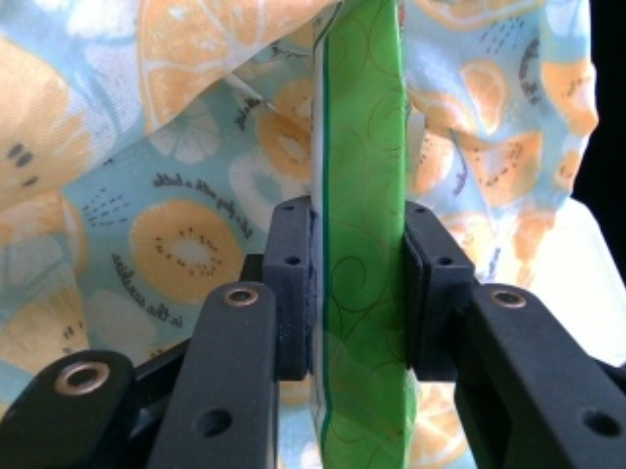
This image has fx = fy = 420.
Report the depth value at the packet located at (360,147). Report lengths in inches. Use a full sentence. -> From the viewpoint of this photo, the packet located at (360,147) is 3.6 inches away.
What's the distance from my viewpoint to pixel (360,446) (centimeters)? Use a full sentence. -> The range from the camera to pixel (360,446) is 9.5 centimeters.
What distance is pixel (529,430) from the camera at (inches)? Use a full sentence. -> Measured from the camera, pixel (529,430) is 2.1 inches away.
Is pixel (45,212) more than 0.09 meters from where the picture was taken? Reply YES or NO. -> YES
